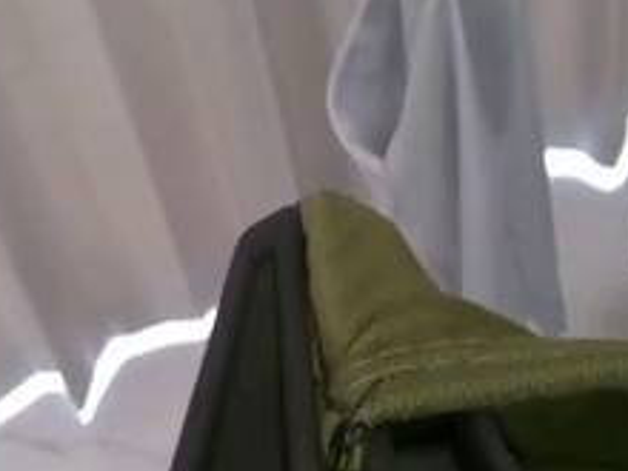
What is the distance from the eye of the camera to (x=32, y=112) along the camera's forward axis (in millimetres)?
1225

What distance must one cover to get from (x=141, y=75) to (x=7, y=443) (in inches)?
24.08

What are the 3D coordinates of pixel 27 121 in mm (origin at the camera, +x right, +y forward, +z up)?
(-390, 1228, 154)

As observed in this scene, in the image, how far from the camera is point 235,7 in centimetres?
126.8

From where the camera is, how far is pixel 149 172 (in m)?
1.35

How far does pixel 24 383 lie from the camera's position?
1.45m

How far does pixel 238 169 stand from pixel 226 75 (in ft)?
0.52

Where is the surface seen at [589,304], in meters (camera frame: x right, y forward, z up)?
(0.427, 1.507, -0.109)

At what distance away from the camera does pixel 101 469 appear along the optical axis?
134.4 centimetres

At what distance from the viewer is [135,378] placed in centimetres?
147.0

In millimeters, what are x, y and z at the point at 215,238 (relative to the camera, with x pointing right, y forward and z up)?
(-160, 1465, -5)

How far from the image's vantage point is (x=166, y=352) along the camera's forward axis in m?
1.50

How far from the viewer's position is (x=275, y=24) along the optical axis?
1.31 m

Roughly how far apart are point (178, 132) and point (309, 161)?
0.23 m

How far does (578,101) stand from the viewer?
65.55 inches
